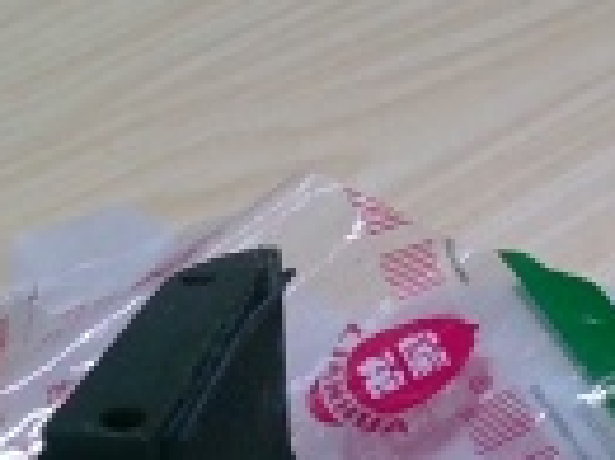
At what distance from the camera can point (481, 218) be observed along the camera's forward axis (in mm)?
234

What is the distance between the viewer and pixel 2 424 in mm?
162

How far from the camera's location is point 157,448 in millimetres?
74

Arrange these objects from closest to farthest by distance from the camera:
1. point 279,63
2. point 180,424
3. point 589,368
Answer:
point 180,424
point 589,368
point 279,63

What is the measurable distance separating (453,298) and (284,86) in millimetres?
116

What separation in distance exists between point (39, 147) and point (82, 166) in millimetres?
14

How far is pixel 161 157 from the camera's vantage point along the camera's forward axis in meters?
0.265

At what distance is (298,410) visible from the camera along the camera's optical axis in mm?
167

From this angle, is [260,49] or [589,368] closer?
[589,368]

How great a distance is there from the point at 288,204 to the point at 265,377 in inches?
3.18

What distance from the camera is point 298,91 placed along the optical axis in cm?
27.3

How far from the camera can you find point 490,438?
150mm

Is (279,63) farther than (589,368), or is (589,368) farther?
(279,63)

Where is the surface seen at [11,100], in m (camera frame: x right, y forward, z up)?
(-0.075, 0.288, 0.033)

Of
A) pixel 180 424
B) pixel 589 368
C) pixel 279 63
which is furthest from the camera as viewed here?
pixel 279 63

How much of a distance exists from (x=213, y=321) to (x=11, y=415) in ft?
0.273

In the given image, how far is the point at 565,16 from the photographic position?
0.278 m

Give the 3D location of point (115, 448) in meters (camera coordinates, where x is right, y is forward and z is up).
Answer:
(-0.013, 0.075, -0.016)

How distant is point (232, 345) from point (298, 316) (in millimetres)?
93

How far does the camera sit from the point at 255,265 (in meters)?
0.103

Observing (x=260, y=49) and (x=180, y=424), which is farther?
(x=260, y=49)

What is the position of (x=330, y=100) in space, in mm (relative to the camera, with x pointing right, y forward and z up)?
(7, 269, 33)

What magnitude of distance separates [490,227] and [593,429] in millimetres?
93
